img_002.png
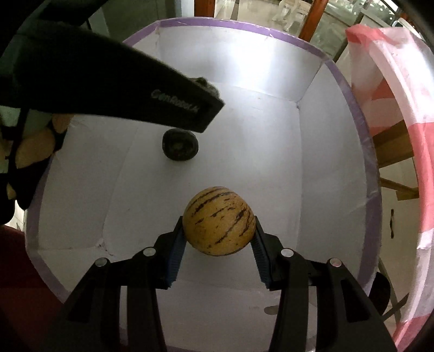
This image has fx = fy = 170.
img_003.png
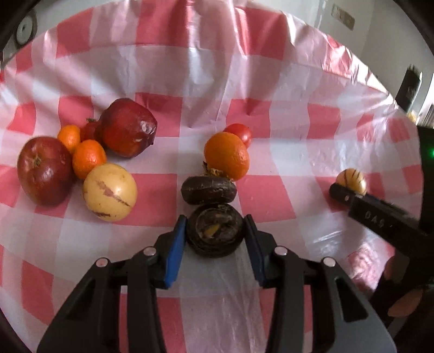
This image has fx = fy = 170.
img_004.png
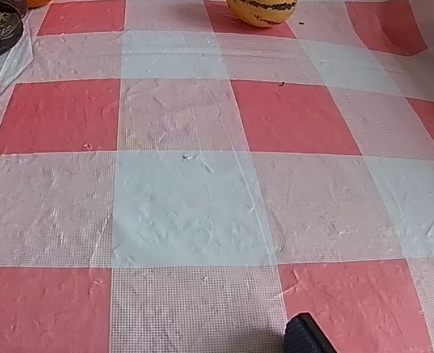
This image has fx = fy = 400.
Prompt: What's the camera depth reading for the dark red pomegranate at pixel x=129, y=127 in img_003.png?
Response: 13.3 cm

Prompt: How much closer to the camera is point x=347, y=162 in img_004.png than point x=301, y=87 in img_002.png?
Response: 2.8 cm

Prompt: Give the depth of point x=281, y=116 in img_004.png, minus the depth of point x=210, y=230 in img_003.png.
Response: 8.9 cm

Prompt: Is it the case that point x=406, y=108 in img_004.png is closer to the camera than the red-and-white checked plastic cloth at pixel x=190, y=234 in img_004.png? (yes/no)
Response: no

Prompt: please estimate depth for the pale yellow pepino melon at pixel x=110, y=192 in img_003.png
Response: 9.3 cm

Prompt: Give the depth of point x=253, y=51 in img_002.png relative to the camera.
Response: 18.1 cm

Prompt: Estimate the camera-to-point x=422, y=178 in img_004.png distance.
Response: 18.0 cm

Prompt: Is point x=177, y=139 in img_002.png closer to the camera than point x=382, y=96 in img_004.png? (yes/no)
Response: yes

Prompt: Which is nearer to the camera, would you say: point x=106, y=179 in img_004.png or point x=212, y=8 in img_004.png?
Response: point x=106, y=179 in img_004.png

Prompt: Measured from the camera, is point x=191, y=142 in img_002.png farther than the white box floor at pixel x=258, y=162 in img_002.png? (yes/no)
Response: no

